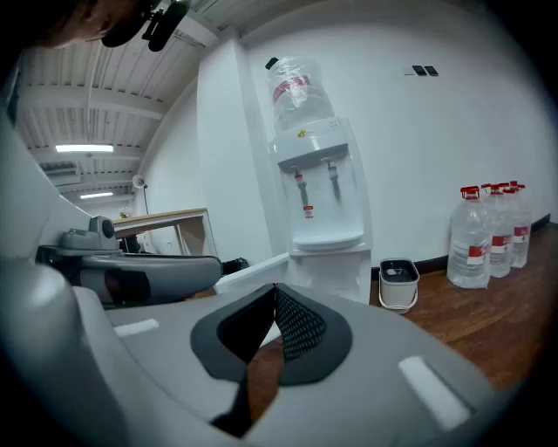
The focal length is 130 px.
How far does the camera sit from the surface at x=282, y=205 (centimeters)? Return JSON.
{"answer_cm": 46.3}

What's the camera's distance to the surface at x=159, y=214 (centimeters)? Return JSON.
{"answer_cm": 86.1}

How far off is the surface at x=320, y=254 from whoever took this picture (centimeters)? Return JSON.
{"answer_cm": 46.0}

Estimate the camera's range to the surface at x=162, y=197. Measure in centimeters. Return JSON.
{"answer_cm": 183.7}

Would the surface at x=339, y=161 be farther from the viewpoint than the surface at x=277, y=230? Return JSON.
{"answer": false}

